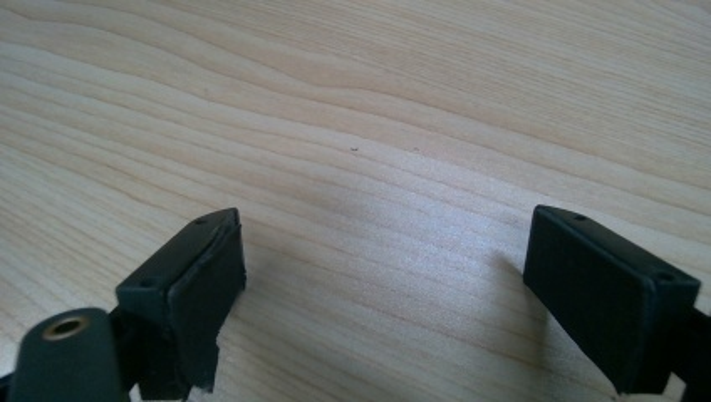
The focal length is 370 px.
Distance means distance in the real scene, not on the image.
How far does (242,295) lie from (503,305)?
7.2 cm

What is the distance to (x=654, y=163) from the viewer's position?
0.397 ft

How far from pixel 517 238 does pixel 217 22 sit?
14.8cm

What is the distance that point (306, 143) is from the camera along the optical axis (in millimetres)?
126

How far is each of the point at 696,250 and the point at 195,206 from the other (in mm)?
151

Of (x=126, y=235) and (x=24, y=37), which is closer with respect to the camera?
(x=126, y=235)

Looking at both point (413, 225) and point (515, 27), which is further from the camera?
point (515, 27)

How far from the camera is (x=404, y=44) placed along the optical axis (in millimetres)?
150

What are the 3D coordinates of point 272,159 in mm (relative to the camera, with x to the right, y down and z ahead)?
(-28, -14, 123)

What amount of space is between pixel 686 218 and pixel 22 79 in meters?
0.239

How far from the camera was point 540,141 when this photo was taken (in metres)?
0.126

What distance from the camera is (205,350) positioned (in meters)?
0.068

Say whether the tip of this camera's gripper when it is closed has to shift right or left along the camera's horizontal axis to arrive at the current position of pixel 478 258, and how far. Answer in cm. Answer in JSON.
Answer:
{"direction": "right", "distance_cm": 2.7}

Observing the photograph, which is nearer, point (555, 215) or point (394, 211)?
point (555, 215)

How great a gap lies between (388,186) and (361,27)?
7.9 cm

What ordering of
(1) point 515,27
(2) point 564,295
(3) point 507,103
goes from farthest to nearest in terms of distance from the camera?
(1) point 515,27, (3) point 507,103, (2) point 564,295

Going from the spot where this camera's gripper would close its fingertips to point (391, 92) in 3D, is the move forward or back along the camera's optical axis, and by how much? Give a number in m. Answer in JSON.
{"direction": "forward", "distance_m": 0.025}

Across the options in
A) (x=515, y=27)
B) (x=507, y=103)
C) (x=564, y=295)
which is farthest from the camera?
(x=515, y=27)

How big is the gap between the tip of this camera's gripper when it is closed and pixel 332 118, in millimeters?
44

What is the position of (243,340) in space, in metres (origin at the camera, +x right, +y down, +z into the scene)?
(-0.029, 0.037, 0.095)

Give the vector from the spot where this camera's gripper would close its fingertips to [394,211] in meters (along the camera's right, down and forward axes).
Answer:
(0.004, -0.003, 0.001)

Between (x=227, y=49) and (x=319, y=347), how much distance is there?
0.401 ft

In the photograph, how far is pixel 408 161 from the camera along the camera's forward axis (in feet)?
0.401

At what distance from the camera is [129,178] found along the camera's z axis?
120 millimetres

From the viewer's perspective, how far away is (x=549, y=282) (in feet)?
0.263

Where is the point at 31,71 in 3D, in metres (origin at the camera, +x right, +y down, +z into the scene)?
(-0.129, -0.051, 0.144)

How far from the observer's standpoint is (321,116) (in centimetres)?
13.2
